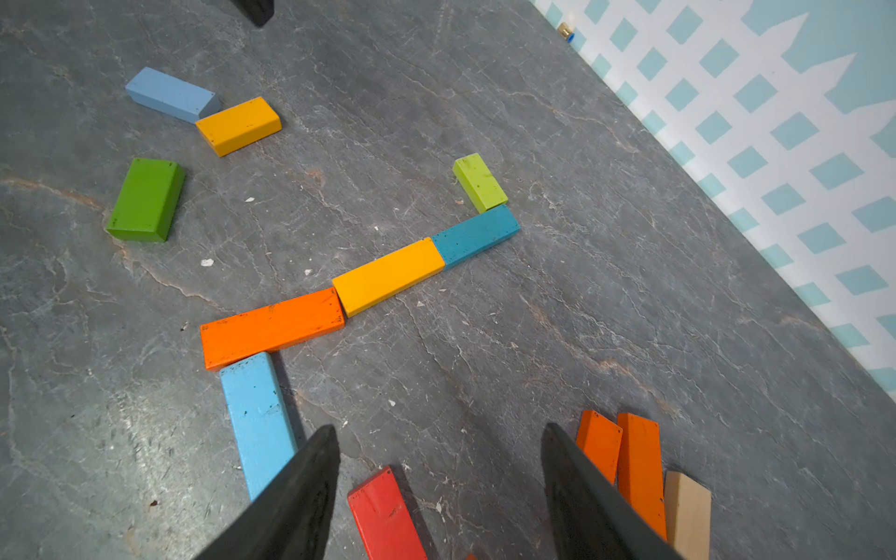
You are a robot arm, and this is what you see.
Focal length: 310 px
How wide is the orange block at (x=271, y=326), so I know how far to open the claw? Roughly is fine. 3 cm
